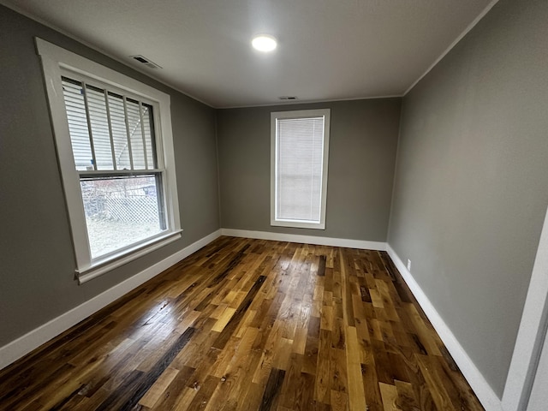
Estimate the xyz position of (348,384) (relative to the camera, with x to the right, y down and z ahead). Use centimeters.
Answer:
(47, 112, 136)

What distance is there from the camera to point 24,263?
5.02 feet

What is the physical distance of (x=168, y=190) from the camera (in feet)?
9.41

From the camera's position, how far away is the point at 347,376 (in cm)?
142

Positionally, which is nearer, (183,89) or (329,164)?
(183,89)

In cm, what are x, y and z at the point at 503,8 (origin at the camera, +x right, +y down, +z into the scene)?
(130, -111, 122)

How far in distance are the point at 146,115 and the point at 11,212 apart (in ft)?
5.24

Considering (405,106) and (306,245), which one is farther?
(306,245)

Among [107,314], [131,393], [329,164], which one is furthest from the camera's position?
[329,164]

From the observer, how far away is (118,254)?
220 centimetres

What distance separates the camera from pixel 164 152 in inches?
108

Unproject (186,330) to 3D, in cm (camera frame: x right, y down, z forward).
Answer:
(-73, 104, 181)

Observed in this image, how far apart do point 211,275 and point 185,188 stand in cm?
130

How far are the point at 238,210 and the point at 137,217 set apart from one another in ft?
6.08

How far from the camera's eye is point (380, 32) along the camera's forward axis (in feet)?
5.29

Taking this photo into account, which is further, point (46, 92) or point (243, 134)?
point (243, 134)

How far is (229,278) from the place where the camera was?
2.65m

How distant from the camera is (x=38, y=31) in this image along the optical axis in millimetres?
1540

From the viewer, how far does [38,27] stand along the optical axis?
1.54m

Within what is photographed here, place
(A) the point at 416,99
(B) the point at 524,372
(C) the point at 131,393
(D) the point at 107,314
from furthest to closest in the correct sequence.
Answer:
(A) the point at 416,99 → (D) the point at 107,314 → (C) the point at 131,393 → (B) the point at 524,372

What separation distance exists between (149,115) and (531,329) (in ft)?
11.5

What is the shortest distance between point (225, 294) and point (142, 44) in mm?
2425

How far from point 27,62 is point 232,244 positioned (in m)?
3.01
